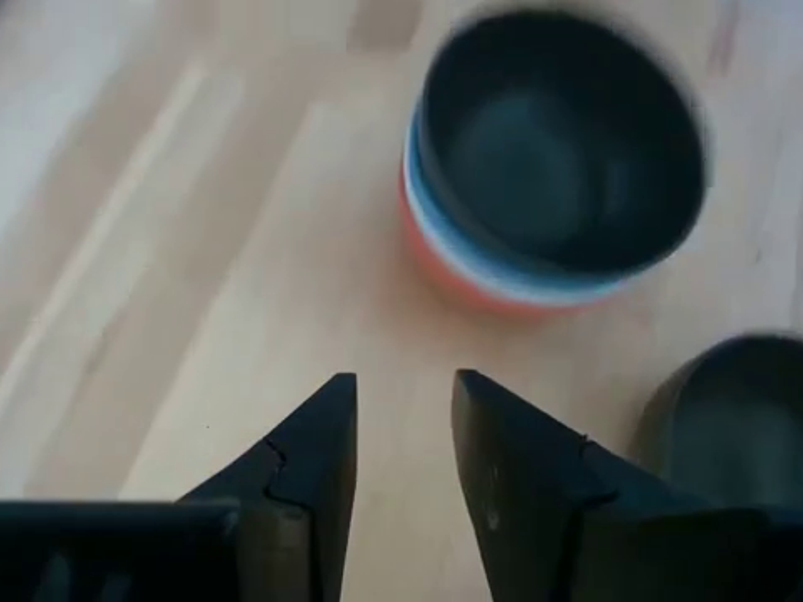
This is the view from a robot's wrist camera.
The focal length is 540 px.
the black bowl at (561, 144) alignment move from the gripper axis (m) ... right by 0.114, then up by 0.037
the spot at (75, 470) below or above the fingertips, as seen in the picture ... below
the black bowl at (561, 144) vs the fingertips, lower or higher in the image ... higher
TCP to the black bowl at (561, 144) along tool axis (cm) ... 23.2
